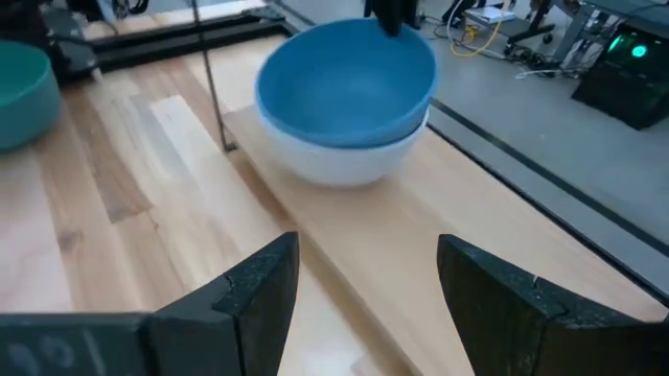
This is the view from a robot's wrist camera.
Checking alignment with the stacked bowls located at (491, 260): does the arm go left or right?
right
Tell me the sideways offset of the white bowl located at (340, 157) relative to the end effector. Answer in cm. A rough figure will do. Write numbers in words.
left: one centimetre
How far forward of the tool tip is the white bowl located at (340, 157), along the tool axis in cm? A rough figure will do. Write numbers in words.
sixteen centimetres
